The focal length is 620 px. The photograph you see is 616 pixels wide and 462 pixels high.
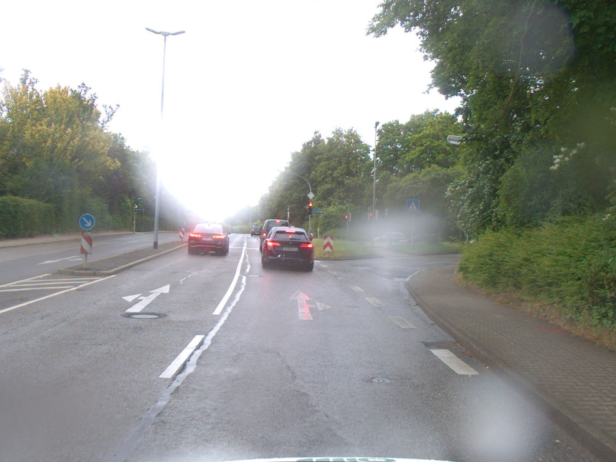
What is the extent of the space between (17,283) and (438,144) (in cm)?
5615

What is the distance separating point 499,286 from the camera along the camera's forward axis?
14975mm

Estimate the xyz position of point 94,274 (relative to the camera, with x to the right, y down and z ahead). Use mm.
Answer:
(-5941, 1151, 17380)

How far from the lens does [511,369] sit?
666 cm

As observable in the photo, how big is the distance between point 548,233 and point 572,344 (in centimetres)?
421

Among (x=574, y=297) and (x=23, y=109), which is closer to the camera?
(x=574, y=297)

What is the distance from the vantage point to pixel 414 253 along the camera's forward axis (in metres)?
38.6

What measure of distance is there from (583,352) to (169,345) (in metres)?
5.18

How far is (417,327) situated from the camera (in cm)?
1031

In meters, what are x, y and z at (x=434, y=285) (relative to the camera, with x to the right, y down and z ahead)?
(3.69, 1.51, 18.12)

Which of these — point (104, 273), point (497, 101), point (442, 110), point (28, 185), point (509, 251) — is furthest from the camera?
point (442, 110)

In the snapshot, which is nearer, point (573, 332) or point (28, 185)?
point (573, 332)

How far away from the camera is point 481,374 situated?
697 centimetres

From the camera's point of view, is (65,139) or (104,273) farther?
(65,139)

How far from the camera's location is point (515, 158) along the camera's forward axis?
18388 mm

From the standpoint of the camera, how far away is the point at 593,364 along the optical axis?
22.3 feet

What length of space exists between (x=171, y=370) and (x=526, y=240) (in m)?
9.50

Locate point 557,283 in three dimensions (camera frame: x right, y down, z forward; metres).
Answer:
(4.33, 0.86, 10.76)

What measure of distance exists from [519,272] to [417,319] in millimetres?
3384

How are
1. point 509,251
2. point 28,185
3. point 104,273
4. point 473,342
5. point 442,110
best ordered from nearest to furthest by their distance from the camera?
point 473,342, point 509,251, point 104,273, point 28,185, point 442,110

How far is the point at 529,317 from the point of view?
1096cm

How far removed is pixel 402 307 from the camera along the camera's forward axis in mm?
13121

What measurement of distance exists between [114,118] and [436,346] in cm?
4698
